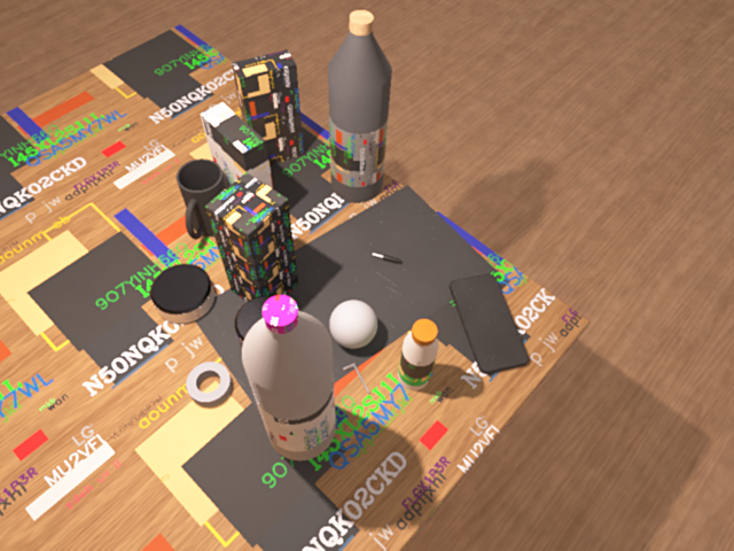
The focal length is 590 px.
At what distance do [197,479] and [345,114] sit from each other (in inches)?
20.38

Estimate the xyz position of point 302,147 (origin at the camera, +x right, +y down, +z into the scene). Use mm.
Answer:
(-112, -221, 1016)

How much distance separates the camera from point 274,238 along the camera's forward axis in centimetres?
75.0

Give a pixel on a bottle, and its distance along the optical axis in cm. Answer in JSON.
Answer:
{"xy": [291, 379], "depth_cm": 54.6}

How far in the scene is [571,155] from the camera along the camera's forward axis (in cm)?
197.0

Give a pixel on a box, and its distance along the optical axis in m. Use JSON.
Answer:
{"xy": [271, 102], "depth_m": 0.911}

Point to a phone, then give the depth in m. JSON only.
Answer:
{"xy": [489, 324], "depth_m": 0.854}

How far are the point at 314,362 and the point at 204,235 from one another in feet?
1.491

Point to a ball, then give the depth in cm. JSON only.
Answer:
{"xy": [353, 324], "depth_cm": 78.5}

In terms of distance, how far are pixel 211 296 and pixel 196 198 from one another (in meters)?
0.143

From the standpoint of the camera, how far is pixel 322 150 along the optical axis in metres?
1.040

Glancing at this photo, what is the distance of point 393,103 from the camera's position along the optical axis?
81.71 inches

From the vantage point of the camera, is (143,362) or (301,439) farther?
(143,362)

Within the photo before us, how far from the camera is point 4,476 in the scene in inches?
28.69

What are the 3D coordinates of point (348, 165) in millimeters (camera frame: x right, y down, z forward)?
(-29, -169, 908)

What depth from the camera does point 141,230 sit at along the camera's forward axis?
93.5cm

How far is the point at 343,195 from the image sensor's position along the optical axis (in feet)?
3.191

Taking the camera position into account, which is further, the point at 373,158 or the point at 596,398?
the point at 596,398

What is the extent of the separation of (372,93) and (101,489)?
1.990 feet

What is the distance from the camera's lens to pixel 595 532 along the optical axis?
4.362 feet

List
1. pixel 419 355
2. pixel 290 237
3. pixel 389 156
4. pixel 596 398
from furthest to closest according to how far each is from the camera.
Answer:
pixel 389 156 > pixel 596 398 > pixel 290 237 > pixel 419 355
